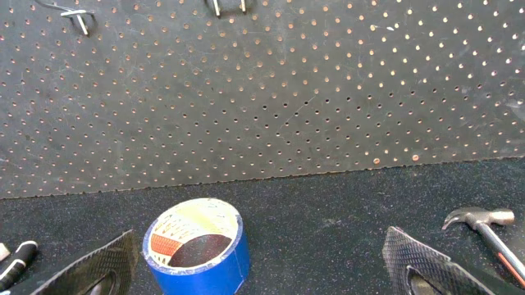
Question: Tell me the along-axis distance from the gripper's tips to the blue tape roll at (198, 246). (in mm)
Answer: 130 mm ahead.

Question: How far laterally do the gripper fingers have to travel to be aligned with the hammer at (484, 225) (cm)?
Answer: 21.1 cm right or so.

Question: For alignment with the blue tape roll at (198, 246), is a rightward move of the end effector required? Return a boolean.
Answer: false

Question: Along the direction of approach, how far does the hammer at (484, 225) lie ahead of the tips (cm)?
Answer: The hammer at (484, 225): 12.1 cm.

